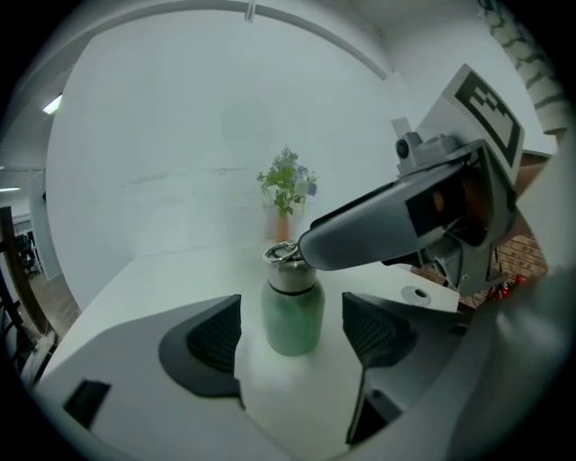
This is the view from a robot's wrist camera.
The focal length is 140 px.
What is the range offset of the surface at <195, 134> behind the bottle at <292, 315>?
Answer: Roughly 0.254 m.
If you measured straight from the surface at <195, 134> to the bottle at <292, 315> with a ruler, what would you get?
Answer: Approximately 0.596 m.
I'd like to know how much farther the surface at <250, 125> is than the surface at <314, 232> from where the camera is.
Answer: Estimated 0.368 m.
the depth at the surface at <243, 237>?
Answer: It's about 0.529 m away.
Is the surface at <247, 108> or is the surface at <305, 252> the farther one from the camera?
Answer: That would be the surface at <247, 108>.
